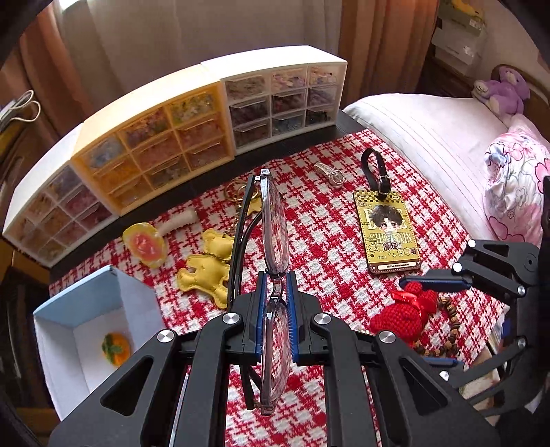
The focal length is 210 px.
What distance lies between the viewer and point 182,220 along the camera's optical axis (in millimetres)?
211

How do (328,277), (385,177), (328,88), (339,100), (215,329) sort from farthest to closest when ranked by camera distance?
(339,100) → (328,88) → (385,177) → (328,277) → (215,329)

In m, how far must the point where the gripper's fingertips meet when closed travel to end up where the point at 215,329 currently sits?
0.06

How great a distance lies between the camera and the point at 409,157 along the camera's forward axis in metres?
0.36

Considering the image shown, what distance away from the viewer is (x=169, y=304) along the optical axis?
17.7 centimetres

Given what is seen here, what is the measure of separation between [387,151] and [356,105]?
0.26 metres

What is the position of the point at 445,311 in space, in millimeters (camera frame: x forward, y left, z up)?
(162, -189, -95)

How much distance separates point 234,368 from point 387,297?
0.512ft

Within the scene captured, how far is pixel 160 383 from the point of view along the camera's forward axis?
0.04m

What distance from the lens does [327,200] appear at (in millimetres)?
232

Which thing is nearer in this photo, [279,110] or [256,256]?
[256,256]

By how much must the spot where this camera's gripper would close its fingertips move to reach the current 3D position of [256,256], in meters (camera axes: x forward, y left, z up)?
(0.072, 0.017, 0.006)

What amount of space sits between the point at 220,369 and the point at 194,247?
17.0 cm

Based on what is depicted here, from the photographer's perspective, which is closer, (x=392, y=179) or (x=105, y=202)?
(x=105, y=202)

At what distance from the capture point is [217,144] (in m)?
0.24

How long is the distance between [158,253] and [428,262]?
0.29 metres

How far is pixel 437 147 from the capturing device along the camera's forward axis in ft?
1.14

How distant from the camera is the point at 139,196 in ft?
0.76

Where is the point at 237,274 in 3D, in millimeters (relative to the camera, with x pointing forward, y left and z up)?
(118, 21, -28)

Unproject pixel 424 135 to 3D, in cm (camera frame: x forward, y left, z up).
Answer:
(36.5, -34.9, 21.0)

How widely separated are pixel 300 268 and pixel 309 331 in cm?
12.1

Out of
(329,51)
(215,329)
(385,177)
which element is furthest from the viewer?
(329,51)

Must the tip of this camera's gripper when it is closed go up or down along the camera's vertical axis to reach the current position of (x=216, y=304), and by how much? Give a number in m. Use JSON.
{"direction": "down", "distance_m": 0.035}

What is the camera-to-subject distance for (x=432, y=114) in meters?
0.43

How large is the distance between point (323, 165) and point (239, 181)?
105mm

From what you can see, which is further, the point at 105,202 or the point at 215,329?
the point at 105,202

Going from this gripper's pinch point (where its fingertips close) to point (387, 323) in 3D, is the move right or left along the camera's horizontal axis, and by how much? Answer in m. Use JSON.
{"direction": "right", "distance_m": 0.071}
